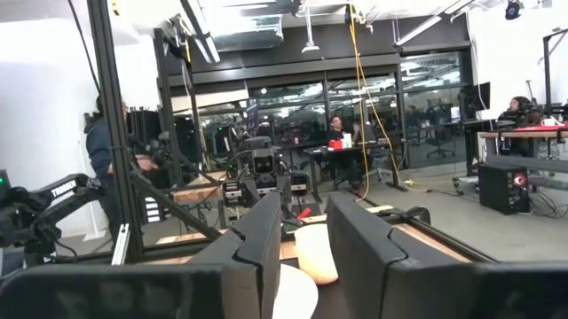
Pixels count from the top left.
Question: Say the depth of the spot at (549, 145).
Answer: 3.12 m

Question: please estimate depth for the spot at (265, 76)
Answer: 4.53 m

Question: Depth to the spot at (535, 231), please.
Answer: 2.60 m

